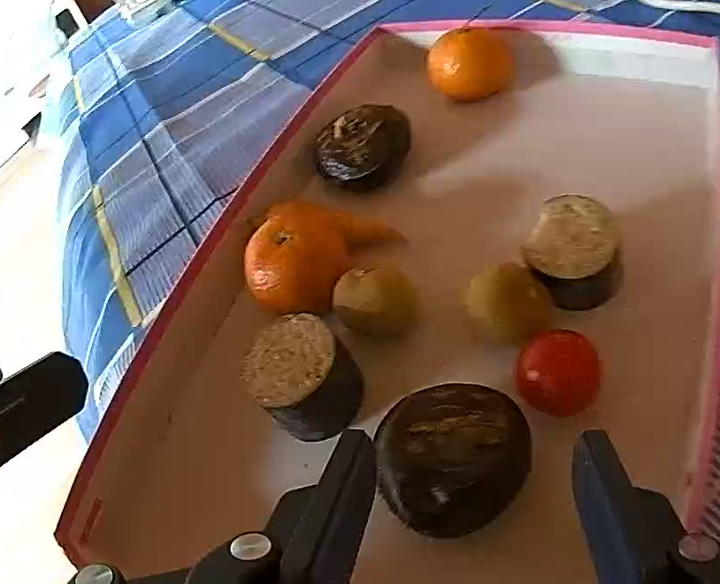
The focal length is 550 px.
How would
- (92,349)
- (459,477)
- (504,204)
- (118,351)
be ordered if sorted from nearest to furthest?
(459,477), (504,204), (118,351), (92,349)

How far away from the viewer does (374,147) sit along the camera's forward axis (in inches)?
8.80

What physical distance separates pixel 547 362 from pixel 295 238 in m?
0.094

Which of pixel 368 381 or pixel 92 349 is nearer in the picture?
pixel 368 381

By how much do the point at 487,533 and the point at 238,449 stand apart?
0.092m

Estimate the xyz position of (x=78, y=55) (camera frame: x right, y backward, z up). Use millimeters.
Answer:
(-409, -635, 320)

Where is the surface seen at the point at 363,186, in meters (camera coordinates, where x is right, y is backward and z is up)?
(0.001, -0.232, 0.045)

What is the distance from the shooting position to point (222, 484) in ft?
0.589

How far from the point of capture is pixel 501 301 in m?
0.157

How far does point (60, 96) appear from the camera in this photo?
55.8cm

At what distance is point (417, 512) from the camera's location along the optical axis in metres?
0.131

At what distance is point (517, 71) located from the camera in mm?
255

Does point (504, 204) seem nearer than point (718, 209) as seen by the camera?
No

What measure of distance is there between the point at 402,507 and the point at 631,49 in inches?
8.79

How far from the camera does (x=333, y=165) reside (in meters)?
0.230

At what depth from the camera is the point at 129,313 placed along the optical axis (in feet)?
0.832

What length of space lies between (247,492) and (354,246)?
4.00 inches

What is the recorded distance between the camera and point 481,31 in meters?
0.236

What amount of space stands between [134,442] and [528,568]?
0.476 feet

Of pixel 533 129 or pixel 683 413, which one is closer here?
pixel 683 413

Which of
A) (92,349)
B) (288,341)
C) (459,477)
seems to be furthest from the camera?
(92,349)

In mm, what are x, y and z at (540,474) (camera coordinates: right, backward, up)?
(51, -144, -53)

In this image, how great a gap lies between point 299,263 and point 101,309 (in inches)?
5.86
